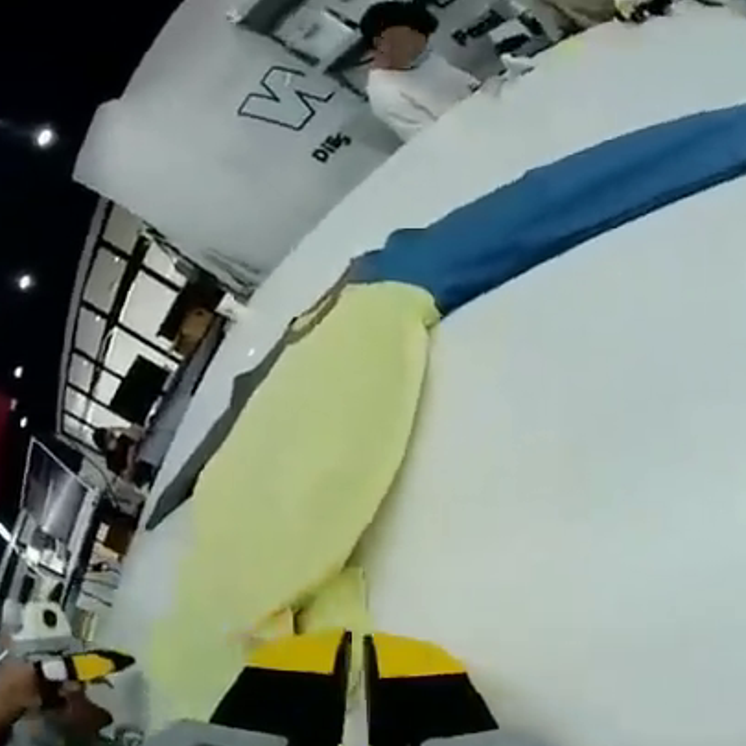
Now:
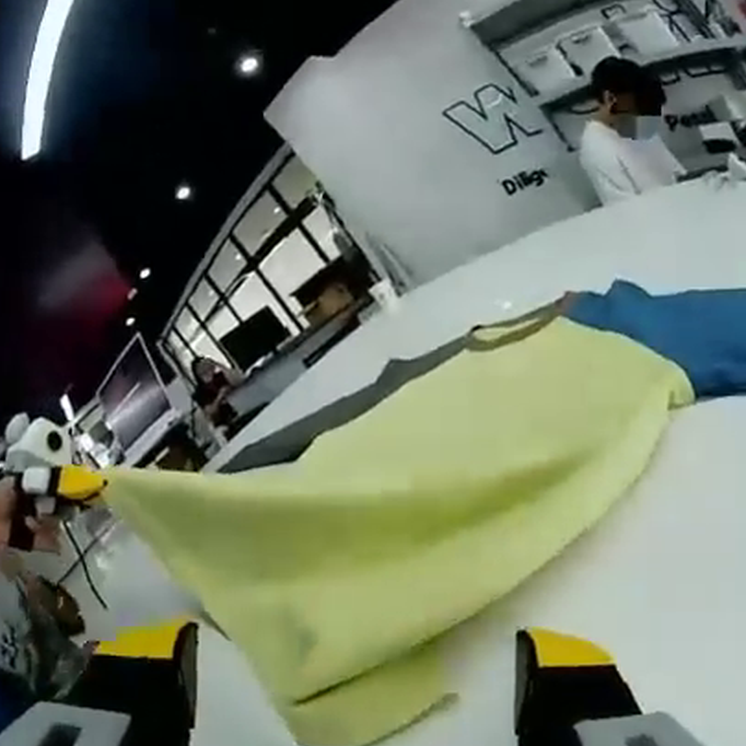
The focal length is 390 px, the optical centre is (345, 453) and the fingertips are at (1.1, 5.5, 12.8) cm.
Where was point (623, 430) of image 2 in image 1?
[402, 368]
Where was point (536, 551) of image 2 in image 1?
[366, 511]
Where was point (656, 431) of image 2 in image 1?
[423, 358]
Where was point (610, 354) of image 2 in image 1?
[385, 302]
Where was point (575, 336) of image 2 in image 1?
[359, 297]
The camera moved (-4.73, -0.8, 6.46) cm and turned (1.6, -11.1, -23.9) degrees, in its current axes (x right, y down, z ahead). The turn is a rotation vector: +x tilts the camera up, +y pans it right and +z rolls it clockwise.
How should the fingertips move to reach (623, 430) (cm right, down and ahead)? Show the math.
Match in image 1: (402, 368)
Lens distortion: too large to triangulate
Depth by eye ≈ 15.4 cm
Right of the camera ≈ 13.5 cm
Down from the camera ≈ -1.1 cm
From the fingertips = (right, down, depth) - fingertips = (13.5, -1.1, 15.4) - (1.1, 5.5, 12.8) = (12.4, -6.6, 2.6) cm
Would the fingertips close on that exact spot? no
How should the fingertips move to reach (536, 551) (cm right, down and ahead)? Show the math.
Match in image 1: (366, 511)
Lens distortion: too large to triangulate
Depth by eye ≈ 14.1 cm
Right of the camera ≈ 7.8 cm
Down from the camera ≈ 4.0 cm
From the fingertips = (right, down, depth) - fingertips = (7.8, 4.0, 14.1) - (1.1, 5.5, 12.8) = (6.7, -1.5, 1.3) cm
Would the fingertips close on that exact spot? no
